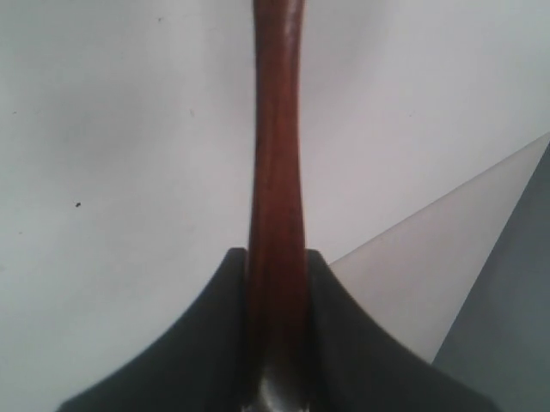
Q1. Tell me the distance from the viewpoint to the surface at column 189, row 20. Answer in a sentence.
A1. From the look of it, the surface at column 189, row 20 is 22.5 centimetres from the camera.

Q2. How far off is the surface at column 507, row 295 from whoever took this picture? Answer in a sentence.
A2. Measured from the camera, the surface at column 507, row 295 is 127.5 centimetres away.

Q3. The surface at column 419, row 101: more than 16 centimetres from the lens or not?
A3. Yes

Q4. Tell me how much more distant the surface at column 399, row 111 is than the surface at column 120, row 84. Answer in a sentence.
A4. Subtracting the depth of the surface at column 120, row 84 from that of the surface at column 399, row 111 gives 16.1 centimetres.

Q5. Calculate the distance from the surface at column 507, row 295 to the surface at column 399, row 111. Answer in a sentence.
A5. Between the surface at column 507, row 295 and the surface at column 399, row 111, the distance is 113.6 centimetres.

Q6. What depth does the camera see the surface at column 99, row 171 at? Answer in a sentence.
A6. The surface at column 99, row 171 lies at roughly 24.4 centimetres from the camera.

Q7. Compute the depth of the surface at column 167, row 121 in camera coordinates. Answer in a sentence.
A7. The surface at column 167, row 121 has a depth from the camera of 25.1 centimetres.

